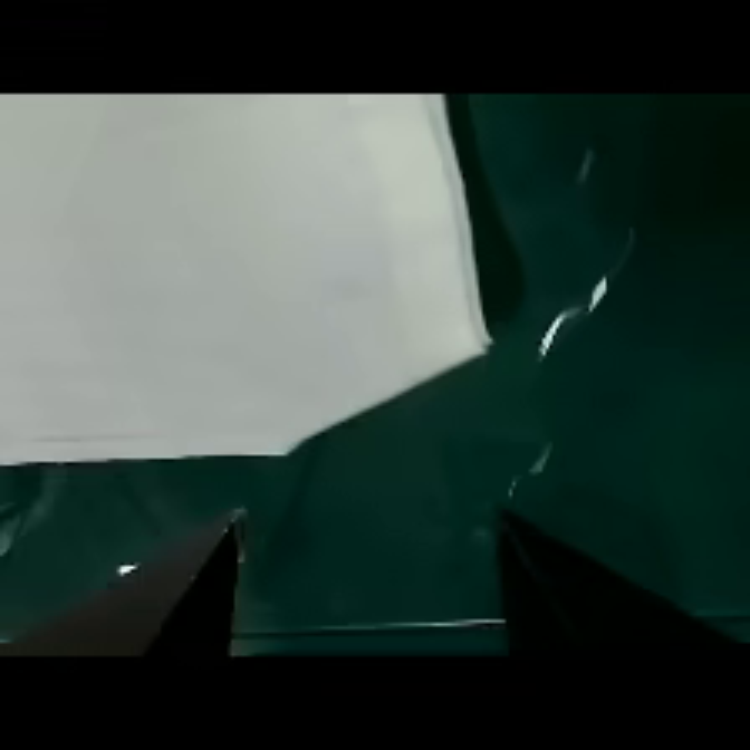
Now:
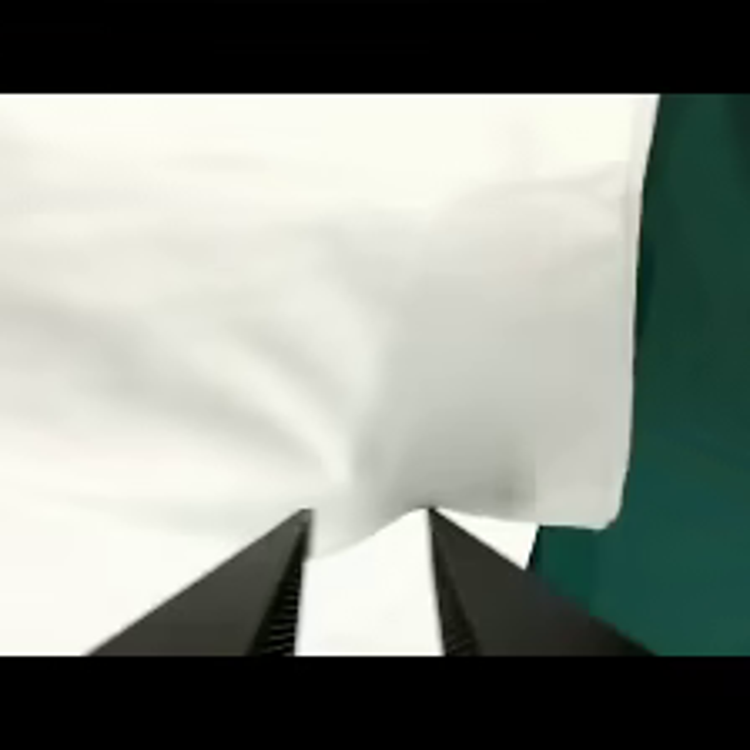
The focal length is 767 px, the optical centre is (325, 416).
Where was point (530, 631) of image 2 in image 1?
on the gripper
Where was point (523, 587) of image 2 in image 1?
on the gripper
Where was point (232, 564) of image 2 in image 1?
on the gripper
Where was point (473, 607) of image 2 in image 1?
on the gripper
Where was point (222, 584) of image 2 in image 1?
on the gripper
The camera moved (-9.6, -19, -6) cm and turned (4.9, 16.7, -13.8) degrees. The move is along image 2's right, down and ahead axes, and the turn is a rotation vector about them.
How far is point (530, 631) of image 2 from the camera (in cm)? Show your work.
In image 1: it moves with the camera, so can't triangulate
Depth by eye: about 11.3 cm
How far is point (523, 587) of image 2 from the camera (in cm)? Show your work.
In image 1: it moves with the camera, so can't triangulate
Depth by eye: about 12.8 cm
